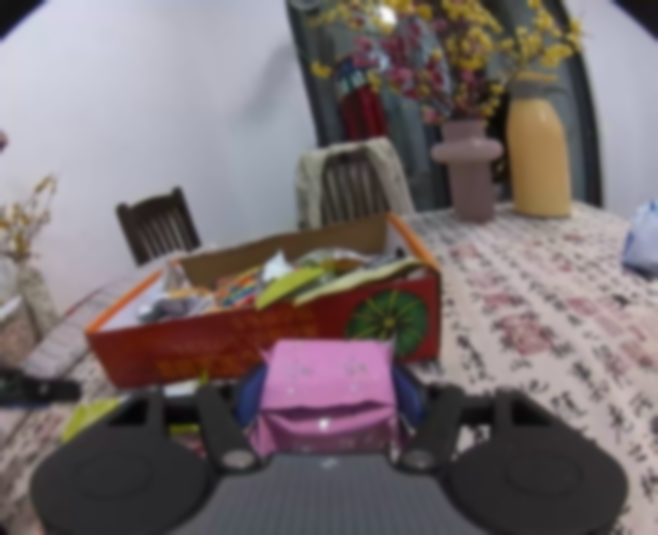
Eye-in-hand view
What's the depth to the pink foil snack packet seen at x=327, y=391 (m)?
~0.111 m
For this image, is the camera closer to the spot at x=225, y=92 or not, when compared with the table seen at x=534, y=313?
no
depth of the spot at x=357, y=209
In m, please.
~1.414 m
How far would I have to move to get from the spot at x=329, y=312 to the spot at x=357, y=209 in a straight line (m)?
~1.290 m
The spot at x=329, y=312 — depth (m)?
~0.206 m
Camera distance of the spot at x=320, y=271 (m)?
~0.209 m
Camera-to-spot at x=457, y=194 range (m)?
~0.557 m
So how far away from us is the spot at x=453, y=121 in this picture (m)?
~0.489 m
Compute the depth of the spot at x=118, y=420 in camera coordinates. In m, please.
~0.064 m
